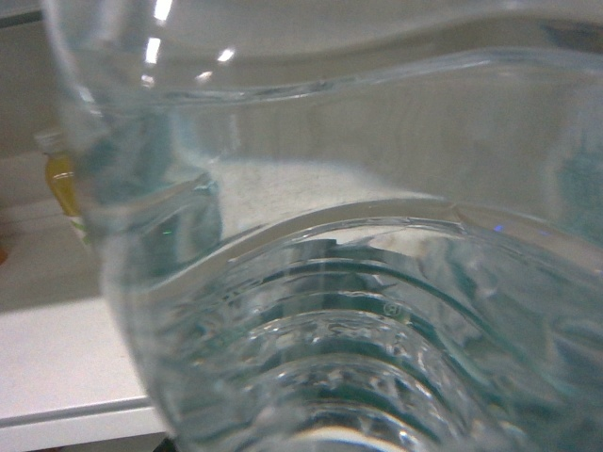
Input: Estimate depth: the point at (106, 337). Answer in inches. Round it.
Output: Its depth is about 15 in.
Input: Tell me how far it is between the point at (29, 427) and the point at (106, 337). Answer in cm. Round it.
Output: I get 9 cm.
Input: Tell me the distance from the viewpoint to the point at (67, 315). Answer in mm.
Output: About 427 mm.
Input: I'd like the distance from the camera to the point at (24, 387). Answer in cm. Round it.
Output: I'd say 35 cm.
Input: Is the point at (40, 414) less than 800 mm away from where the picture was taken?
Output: yes
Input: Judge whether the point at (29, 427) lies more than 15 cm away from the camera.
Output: yes
